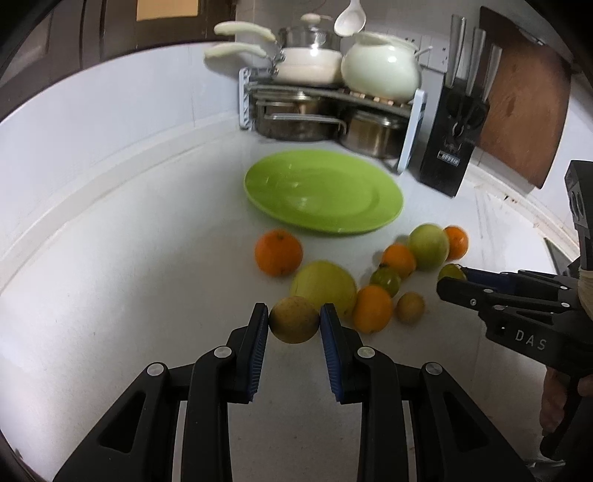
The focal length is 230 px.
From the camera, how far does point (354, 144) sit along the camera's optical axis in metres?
0.429

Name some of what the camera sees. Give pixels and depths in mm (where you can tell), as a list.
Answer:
- small yellow-brown fruit (293, 320): 116 mm
- green plate (322, 197): 297 mm
- black knife block (454, 156): 306 mm
- wooden board (519, 96)

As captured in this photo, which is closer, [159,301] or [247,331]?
[247,331]

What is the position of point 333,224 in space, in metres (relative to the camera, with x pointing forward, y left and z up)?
(0.242, -0.043, 0.029)

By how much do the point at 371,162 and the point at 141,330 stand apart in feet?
1.501

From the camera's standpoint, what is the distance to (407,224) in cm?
27.6

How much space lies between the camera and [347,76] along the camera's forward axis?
31.5 cm

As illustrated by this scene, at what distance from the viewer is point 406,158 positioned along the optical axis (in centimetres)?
34.1

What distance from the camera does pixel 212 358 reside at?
0.238ft

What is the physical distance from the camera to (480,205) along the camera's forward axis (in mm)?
349

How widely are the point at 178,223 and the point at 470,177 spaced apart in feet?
2.071

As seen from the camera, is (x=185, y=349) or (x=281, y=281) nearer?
(x=185, y=349)

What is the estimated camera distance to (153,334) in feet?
0.513

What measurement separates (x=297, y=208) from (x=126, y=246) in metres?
0.217

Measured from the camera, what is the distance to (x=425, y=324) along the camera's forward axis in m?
0.176

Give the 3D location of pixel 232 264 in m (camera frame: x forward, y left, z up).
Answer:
(0.215, 0.060, -0.013)

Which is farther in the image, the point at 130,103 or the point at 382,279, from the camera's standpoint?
the point at 130,103

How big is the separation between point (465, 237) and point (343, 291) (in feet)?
0.597
